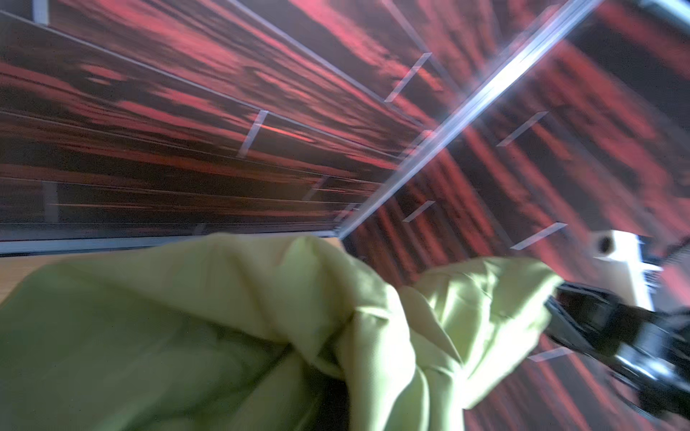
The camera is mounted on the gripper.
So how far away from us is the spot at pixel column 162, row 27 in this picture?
Estimated at 0.260 metres.
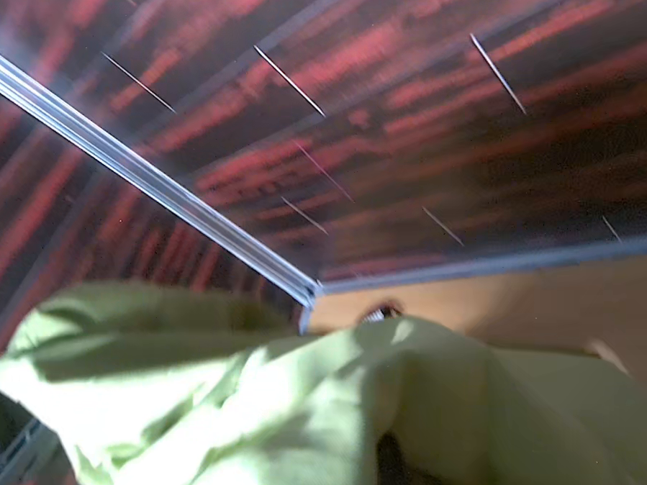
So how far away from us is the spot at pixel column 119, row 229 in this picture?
Estimated at 0.919 metres.
